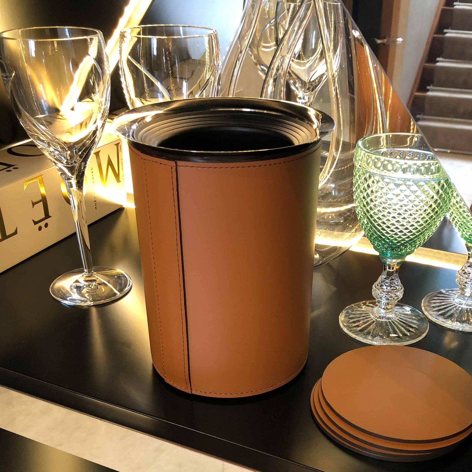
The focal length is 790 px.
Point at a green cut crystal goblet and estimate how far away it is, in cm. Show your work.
Location: (394, 229)
Opposite edges: (383, 342), (403, 133)
Apparent size = √((403 - 383)² + (342 - 133)²) = 210 px
Actual size ≈ 17.0 cm
Depth = focal length × actual size / apparent size = 790 × 17.0 / 210 = 64.0 cm
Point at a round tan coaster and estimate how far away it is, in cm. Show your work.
Location: (360, 446)
Opposite edges: (313, 417), (430, 458)
Apparent size = √((430 - 313)² + (458 - 417)²) = 124 px
Actual size ≈ 8.5 cm
Depth = focal length × actual size / apparent size = 790 × 8.5 / 124 = 54.2 cm
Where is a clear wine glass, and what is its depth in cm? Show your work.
Location: (168, 63)
Opposite edges: (120, 68), (219, 57)
Apparent size = √((219 - 120)² + (68 - 57)²) = 100 px
Actual size ≈ 9.1 cm
Depth = focal length × actual size / apparent size = 790 × 9.1 / 100 = 71.9 cm
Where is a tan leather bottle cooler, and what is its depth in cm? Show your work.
Location: (227, 237)
Opposite edges: (223, 98), (232, 395)
Apparent size = √((232 - 223)² + (395 - 98)²) = 297 px
Actual size ≈ 20.7 cm
Depth = focal length × actual size / apparent size = 790 × 20.7 / 297 = 55.1 cm
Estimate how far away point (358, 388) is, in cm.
57.0
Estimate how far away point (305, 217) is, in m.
0.55
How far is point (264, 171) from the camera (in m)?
0.51
